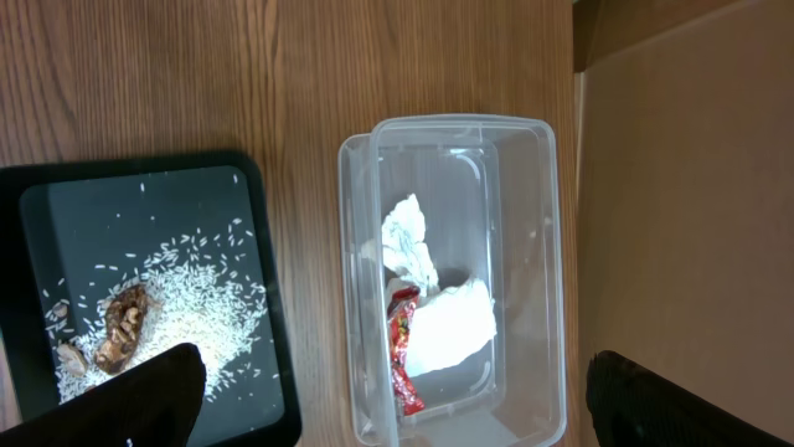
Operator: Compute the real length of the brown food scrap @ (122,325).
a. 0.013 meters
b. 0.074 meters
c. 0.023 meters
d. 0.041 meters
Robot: b
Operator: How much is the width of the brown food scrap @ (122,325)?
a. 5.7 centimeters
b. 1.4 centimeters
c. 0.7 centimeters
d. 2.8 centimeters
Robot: d
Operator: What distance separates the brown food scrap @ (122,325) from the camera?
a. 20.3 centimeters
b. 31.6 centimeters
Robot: b
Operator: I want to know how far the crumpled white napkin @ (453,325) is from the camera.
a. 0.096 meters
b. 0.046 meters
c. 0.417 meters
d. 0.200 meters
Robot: c
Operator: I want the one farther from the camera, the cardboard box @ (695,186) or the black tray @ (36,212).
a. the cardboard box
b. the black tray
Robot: a
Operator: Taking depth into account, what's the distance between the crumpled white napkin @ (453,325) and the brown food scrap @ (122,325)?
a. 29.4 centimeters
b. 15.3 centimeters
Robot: a
